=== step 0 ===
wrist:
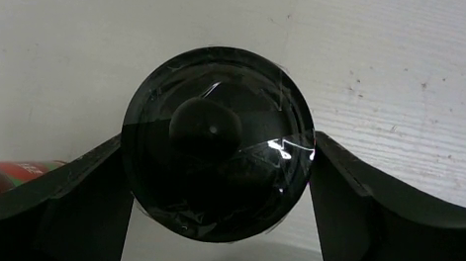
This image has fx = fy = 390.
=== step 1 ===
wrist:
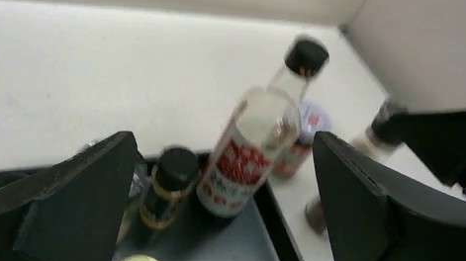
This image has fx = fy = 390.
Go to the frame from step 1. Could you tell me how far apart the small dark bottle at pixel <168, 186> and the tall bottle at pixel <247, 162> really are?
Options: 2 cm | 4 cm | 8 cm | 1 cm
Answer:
8 cm
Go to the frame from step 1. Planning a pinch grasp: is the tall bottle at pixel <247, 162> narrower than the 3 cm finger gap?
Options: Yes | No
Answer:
No
